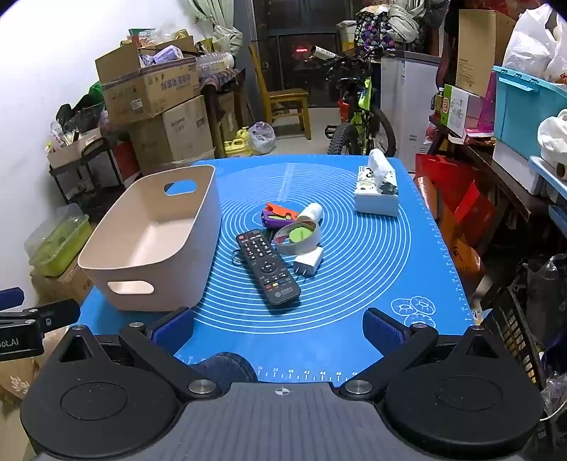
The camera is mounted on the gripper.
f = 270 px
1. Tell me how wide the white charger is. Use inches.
1.4 inches
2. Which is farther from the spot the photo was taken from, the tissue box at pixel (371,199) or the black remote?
The tissue box
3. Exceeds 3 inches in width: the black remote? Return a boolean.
False
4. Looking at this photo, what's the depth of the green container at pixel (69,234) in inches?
34.9 inches
